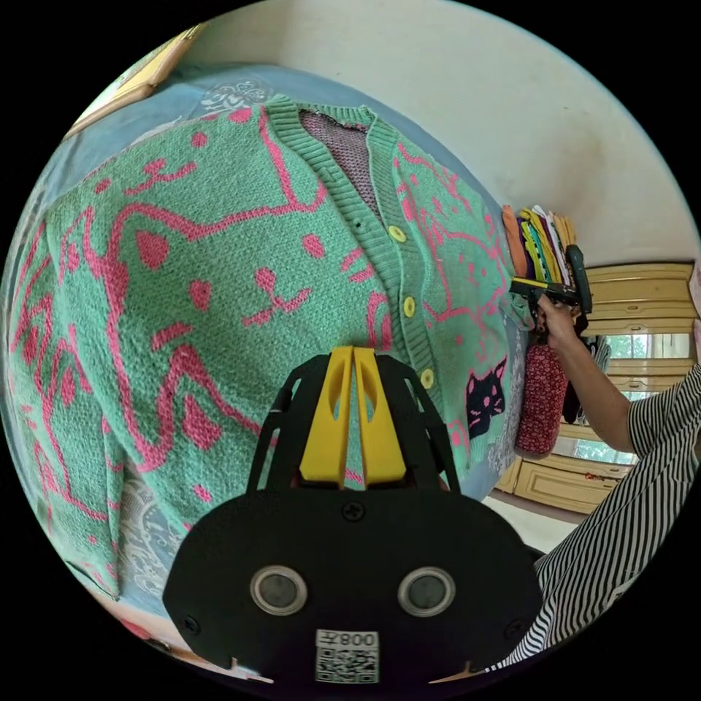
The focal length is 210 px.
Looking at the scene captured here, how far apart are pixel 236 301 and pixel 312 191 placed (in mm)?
137

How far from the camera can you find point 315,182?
16.7cm

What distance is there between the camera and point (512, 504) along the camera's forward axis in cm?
122.9

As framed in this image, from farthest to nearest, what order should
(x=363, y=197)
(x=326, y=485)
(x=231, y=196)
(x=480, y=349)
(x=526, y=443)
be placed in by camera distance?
(x=526, y=443) → (x=480, y=349) → (x=363, y=197) → (x=231, y=196) → (x=326, y=485)

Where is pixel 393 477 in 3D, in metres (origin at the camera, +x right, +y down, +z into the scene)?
(0.013, 0.041, 0.062)

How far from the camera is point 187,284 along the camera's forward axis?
120 mm

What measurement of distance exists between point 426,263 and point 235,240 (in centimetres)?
22.3

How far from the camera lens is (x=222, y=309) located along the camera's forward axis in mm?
140

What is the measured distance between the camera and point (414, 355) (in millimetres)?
240

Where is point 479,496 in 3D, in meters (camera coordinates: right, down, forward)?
(0.375, 0.415, 0.460)

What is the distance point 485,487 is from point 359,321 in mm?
649

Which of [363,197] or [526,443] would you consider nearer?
[363,197]

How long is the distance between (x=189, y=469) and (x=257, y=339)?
12.5 cm

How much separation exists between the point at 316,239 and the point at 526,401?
85.6 cm

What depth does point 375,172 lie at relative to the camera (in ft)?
0.711

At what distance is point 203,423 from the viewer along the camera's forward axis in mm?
126

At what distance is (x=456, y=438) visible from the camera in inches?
11.67

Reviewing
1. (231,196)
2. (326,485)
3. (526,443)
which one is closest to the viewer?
(326,485)

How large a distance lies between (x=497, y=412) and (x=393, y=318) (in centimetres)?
39.4

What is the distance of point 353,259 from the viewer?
18.7cm

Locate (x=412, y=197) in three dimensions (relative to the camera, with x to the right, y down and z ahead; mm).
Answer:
(87, -237, 243)

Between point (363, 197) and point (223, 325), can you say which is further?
point (363, 197)

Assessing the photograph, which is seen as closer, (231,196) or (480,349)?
(231,196)
